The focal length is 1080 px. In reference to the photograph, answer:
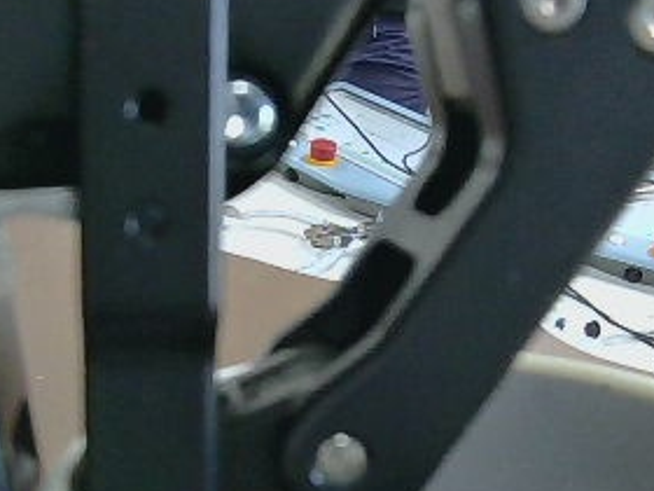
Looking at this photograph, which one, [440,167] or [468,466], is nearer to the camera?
[440,167]

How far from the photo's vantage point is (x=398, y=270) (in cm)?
10.5

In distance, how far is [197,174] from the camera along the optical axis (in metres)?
0.088

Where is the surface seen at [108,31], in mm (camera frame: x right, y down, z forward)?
(-17, -16, 84)

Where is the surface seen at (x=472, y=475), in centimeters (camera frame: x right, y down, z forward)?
(2.1, 3.3, 15.2)

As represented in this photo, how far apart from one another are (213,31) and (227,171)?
0.012 m

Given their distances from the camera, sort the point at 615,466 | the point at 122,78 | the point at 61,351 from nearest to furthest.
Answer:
1. the point at 122,78
2. the point at 615,466
3. the point at 61,351

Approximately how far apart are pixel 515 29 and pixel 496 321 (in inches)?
1.01

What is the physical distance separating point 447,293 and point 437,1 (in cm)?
2.5

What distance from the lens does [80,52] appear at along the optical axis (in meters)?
0.084

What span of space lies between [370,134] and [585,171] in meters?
1.147

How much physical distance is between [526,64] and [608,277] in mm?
989

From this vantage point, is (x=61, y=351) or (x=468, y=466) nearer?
(x=468, y=466)

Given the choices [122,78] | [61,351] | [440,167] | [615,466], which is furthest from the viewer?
[61,351]

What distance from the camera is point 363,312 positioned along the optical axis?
10.8cm

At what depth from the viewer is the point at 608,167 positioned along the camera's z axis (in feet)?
0.316

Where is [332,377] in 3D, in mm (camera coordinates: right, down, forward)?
(1, 12, 100)

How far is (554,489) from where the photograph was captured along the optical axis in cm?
14.6

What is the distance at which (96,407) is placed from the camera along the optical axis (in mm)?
92

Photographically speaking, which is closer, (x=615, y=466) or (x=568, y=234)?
(x=568, y=234)

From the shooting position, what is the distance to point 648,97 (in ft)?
0.313

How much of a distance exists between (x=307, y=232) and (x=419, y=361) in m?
0.951

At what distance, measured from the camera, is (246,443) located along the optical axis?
3.87 inches
